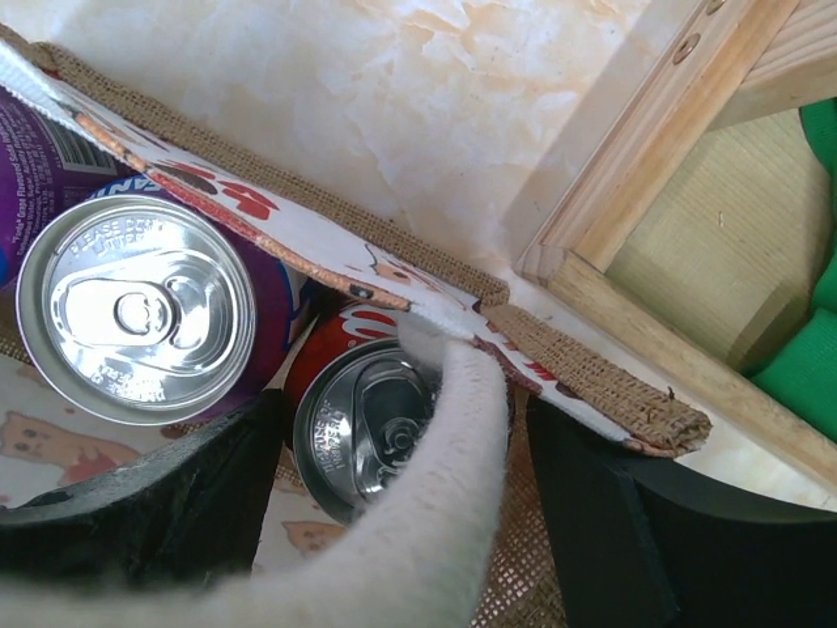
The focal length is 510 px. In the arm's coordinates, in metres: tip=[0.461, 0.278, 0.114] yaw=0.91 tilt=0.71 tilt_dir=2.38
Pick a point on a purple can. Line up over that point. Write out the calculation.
Purple can: at (50, 166)
Where the gripper would land: (405, 387)
Offset right in the picture ≈ -0.094 m
Offset up in the picture ≈ 0.060 m
Picture right, in the arm's axes = (cos(yaw), sin(yaw)) = (cos(0.91), sin(0.91)) = (0.614, 0.790)
Picture up, in the arm's axes = (-sin(yaw), cos(yaw)) = (-0.790, 0.614)
Move = offset right × picture right + offset up × picture up = -0.094 × (0.614, 0.790) + 0.060 × (-0.790, 0.614) = (-0.105, -0.037) m
New position = tip + move = (0.461, 0.278) + (-0.105, -0.037) = (0.356, 0.241) m
Length of the move = √((-0.105)² + (-0.037)²) = 0.111 m
Lined up before moving (within 0.02 m)? 0.111 ≥ 0.02, so no
